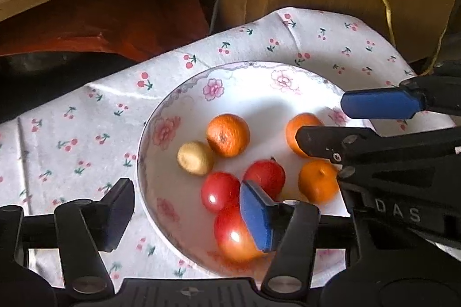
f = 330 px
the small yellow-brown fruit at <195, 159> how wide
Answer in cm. 2.8 cm
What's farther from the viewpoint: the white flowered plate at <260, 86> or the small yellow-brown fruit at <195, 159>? The white flowered plate
